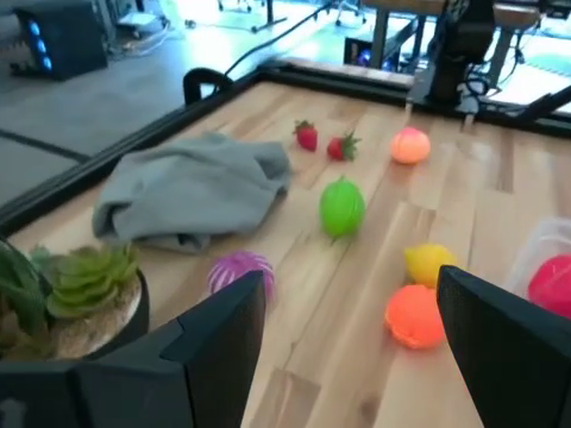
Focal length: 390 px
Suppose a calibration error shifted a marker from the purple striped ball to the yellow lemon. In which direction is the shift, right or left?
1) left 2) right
2

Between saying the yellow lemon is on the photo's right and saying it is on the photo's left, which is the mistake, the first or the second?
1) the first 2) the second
2

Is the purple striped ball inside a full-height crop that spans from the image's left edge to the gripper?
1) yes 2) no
1

